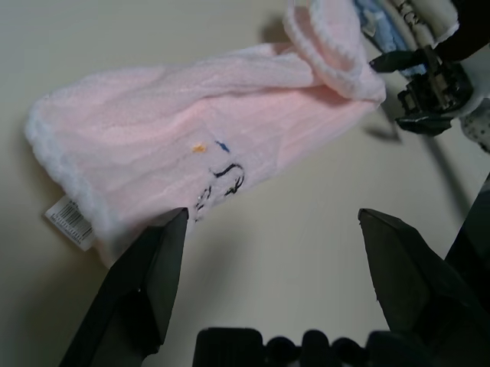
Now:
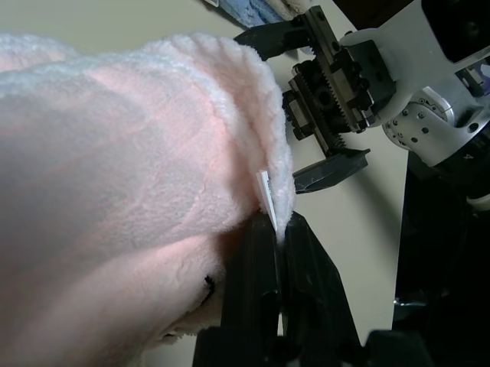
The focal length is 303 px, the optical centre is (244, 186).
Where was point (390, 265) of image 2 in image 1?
[455, 222]
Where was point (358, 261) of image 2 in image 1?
[433, 203]
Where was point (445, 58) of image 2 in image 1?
out of view
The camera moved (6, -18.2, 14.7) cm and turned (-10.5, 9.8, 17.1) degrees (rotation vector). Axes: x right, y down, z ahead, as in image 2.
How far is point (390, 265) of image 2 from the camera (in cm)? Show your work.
Match in image 1: (455, 222)
Lens distortion: small
With the camera's turn undone = (455, 222) rotated by (10.5, -9.8, -17.1) degrees = (381, 115)
Parallax in y = 115 - 265 = -150 px
Pixels from centre = 115 - 186 = -71 px
Depth = (focal length * move down - pixels from centre * move ahead) / parallax = (303 * (-18.2) - (-71) * 14.7) / (-150) = (-5514.6 - (-1043.7)) / (-150) = -4470.9 / (-150) = 29.8 cm
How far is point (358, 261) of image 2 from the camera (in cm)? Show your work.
Match in image 1: (433, 203)
Lens distortion: small
With the camera's turn undone = (433, 203) rotated by (10.5, -9.8, -17.1) degrees = (360, 103)
Parallax in y = 103 - 261 = -158 px
Pixels from centre = 103 - 186 = -83 px
Depth = (focal length * move down - pixels from centre * move ahead) / parallax = (303 * (-18.2) - (-83) * 14.7) / (-158) = (-5514.6 - (-1220.1)) / (-158) = -4294.5 / (-158) = 27.2 cm
